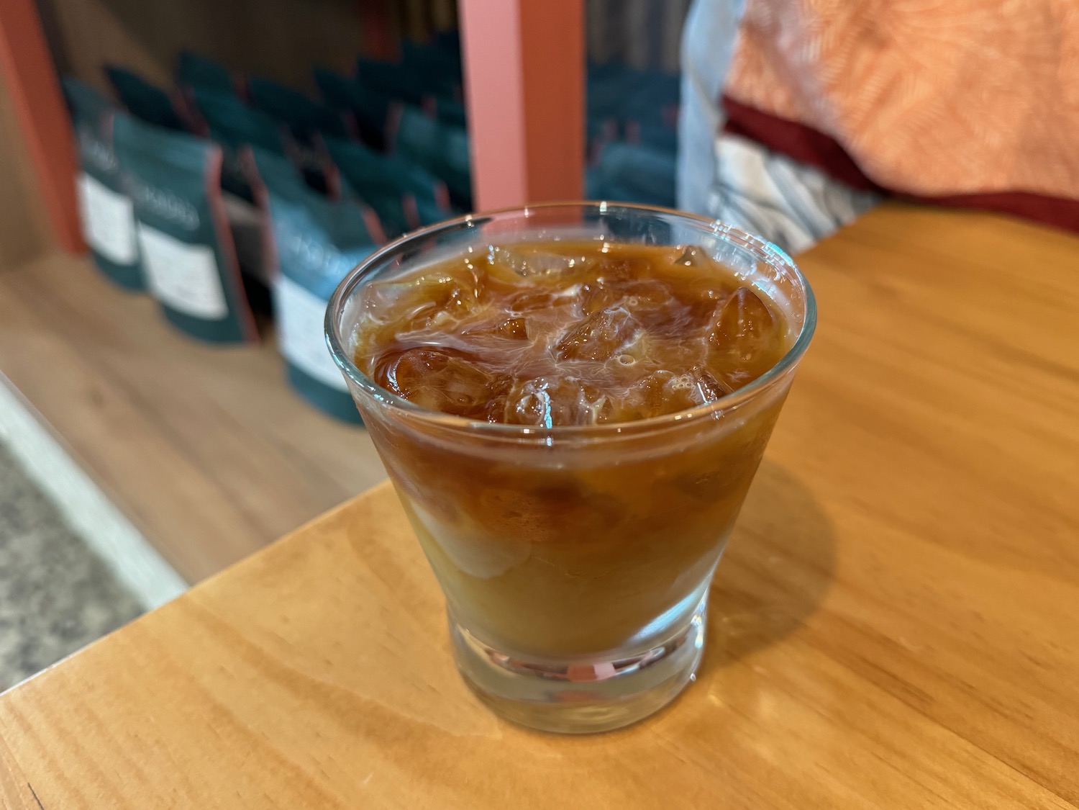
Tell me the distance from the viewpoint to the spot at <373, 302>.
approximately 10.9 inches
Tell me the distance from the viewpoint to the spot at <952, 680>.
approximately 11.0 inches
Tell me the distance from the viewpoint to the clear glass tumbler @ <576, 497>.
approximately 9.1 inches
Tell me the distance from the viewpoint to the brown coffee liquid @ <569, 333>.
approximately 10.6 inches
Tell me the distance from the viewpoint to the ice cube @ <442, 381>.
approximately 9.8 inches
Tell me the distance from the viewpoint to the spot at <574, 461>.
approximately 8.9 inches
